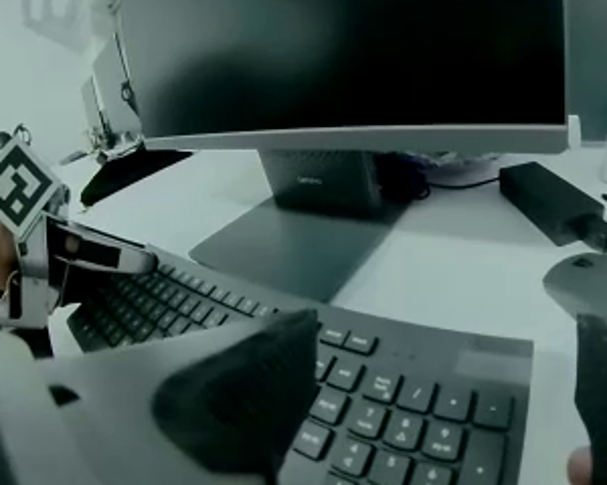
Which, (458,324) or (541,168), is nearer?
(458,324)

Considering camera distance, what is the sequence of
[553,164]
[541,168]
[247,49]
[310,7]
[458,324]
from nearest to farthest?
[310,7] → [458,324] → [247,49] → [541,168] → [553,164]

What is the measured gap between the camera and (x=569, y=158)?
299mm

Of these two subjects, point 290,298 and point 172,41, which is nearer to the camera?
point 290,298

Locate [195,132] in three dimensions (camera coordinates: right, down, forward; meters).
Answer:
(-0.127, -0.116, 0.349)

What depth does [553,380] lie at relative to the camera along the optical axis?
5.31 inches

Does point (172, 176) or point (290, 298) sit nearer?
point (290, 298)

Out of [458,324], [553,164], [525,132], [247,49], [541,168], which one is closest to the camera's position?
[525,132]

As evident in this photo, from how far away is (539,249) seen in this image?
213 mm

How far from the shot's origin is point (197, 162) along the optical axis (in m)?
0.854

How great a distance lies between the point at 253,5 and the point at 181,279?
24.6cm

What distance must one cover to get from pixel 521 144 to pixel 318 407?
180 millimetres

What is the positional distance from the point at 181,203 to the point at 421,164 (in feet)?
1.453

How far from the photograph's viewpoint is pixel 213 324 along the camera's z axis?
0.249m

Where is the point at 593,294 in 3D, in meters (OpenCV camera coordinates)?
(0.181, 0.047, 0.143)

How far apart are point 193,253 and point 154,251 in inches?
1.94

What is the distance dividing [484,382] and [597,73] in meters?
0.424

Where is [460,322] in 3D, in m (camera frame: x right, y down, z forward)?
(0.103, 0.060, 0.196)

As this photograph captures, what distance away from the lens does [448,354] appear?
161 millimetres

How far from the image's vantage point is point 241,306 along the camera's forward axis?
0.830 ft

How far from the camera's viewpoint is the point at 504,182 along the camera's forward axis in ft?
0.938

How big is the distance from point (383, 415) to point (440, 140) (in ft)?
0.501

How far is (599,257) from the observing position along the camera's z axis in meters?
0.153
